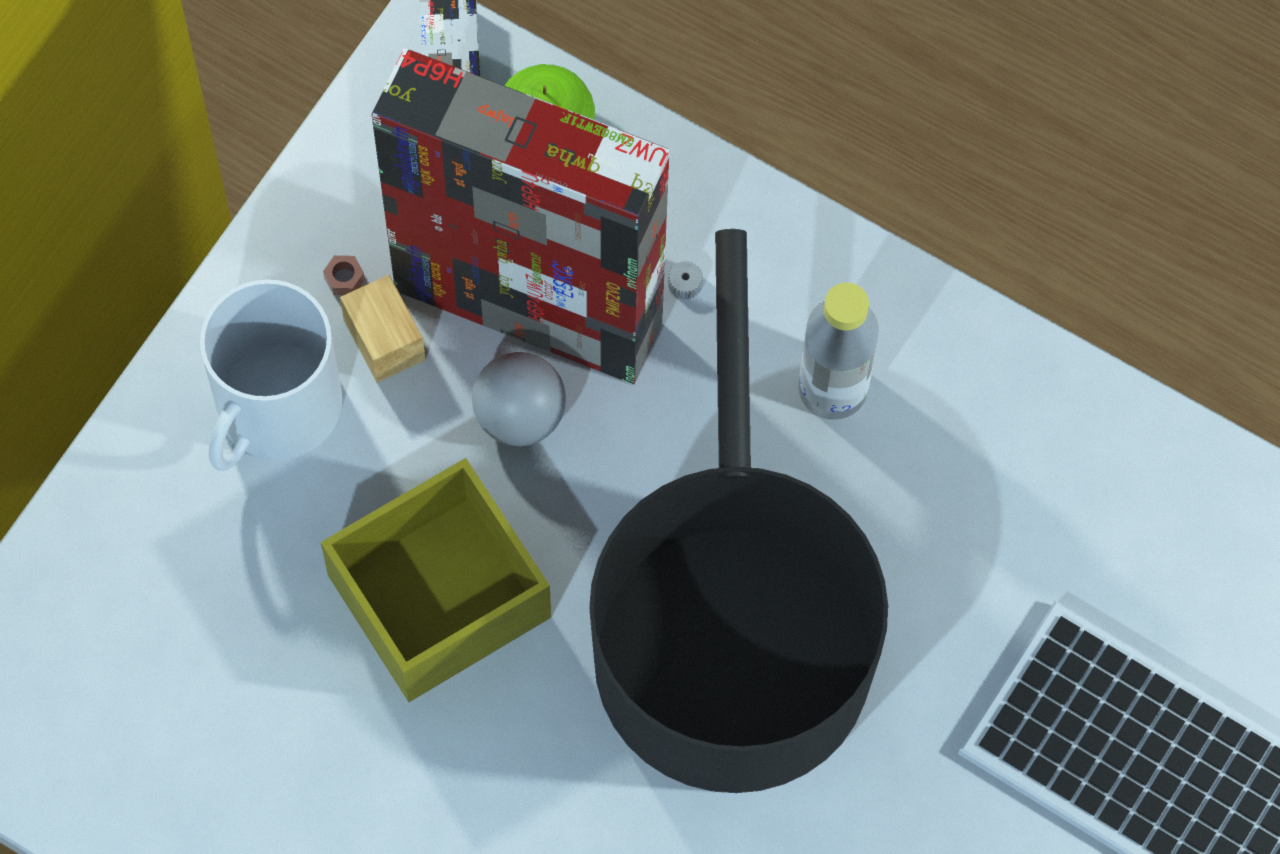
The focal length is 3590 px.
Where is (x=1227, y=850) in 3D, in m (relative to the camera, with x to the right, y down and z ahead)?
(0.400, 0.288, 2.440)

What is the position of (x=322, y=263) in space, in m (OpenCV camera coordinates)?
(-0.231, -0.119, 2.610)

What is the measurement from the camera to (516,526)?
8.325 ft

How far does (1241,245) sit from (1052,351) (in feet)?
3.219

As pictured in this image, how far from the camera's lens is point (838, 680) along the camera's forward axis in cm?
249.4

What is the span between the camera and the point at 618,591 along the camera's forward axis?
8.256 feet

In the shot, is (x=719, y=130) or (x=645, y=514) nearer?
(x=645, y=514)

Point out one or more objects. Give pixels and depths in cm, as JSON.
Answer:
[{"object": "block", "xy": [382, 328], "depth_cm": 254.4}, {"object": "gear", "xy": [685, 280], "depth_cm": 259.3}]

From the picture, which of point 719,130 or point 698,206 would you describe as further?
point 719,130

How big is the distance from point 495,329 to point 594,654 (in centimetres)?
28.8

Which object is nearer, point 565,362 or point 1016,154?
point 565,362

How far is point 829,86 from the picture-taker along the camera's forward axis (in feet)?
11.736

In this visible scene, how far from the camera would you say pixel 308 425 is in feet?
8.247

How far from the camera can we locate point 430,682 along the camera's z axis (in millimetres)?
2479

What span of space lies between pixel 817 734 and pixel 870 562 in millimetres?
127

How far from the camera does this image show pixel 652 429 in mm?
2565

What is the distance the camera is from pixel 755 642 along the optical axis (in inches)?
98.58

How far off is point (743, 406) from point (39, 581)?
0.513 m
